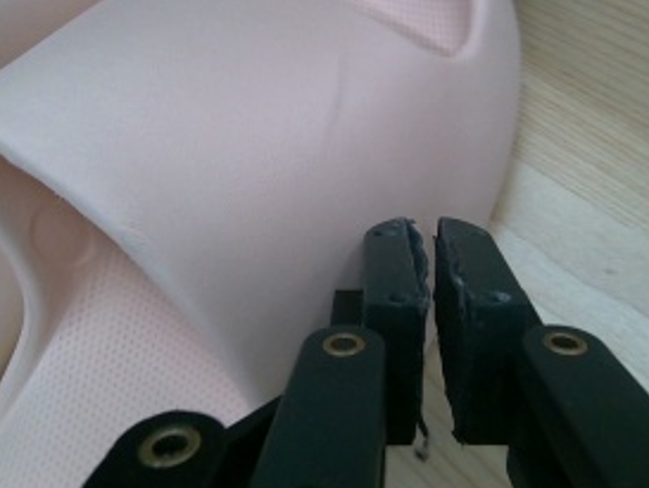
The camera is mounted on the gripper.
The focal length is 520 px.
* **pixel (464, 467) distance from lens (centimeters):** 13
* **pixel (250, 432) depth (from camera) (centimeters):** 7
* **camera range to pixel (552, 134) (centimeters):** 14
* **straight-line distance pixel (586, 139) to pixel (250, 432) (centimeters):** 12
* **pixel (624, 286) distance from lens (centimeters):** 12
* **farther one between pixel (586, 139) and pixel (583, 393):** pixel (586, 139)
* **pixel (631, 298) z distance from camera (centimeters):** 12
